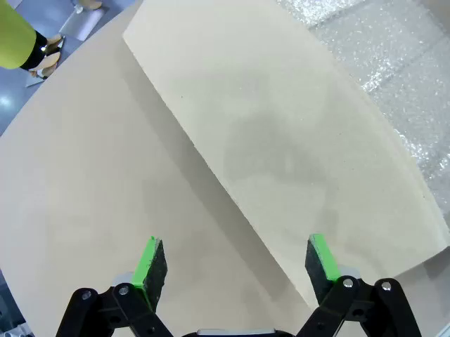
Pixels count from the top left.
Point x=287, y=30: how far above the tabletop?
Approx. 95 millimeters.
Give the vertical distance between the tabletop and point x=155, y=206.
Approx. 0 millimeters.
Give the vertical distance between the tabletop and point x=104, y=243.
Approx. 0 millimeters.
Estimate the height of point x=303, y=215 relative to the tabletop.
Approx. 56 millimeters.
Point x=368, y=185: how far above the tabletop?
Approx. 83 millimeters.
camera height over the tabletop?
Approx. 242 millimeters.
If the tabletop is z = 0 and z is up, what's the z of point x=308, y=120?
Approx. 79 millimeters.
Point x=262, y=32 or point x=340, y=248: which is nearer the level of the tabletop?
Point x=340, y=248.
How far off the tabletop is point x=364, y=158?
Approx. 87 millimeters.
